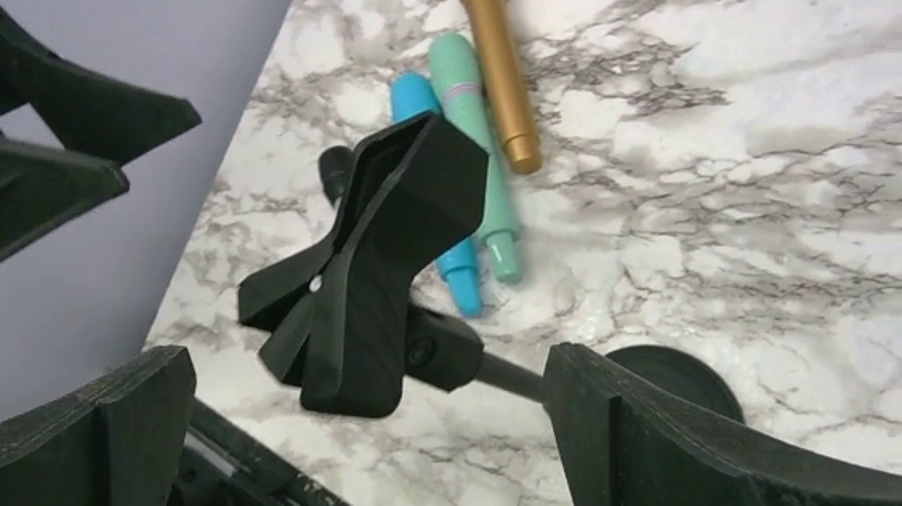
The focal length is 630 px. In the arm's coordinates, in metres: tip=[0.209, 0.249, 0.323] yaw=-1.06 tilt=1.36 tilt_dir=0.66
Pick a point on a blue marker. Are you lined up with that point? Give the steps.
Blue marker: at (412, 95)
Going straight down, the gripper lands at: (368, 362)
Offset right in the image: about -0.149 m, ignoring height (the point only appears right of the landing spot because of the viewpoint)
Offset up in the image: about 0.334 m
Image right, in the arm's axes = (cos(yaw), sin(yaw)) = (cos(-1.06), sin(-1.06)) = (0.489, -0.872)
Image up, in the arm's axes = (-sin(yaw), cos(yaw)) = (0.872, 0.489)
Move = offset right * image right + offset up * image up = -0.149 * (0.489, -0.872) + 0.334 * (0.872, 0.489) = (0.218, 0.293) m
Target = tip + move = (0.209, 0.249) + (0.218, 0.293) = (0.427, 0.542) m
Length of the move = sqrt(0.218^2 + 0.293^2) = 0.365 m
Lined up (within 0.02 m)? 0.365 >= 0.02, so no
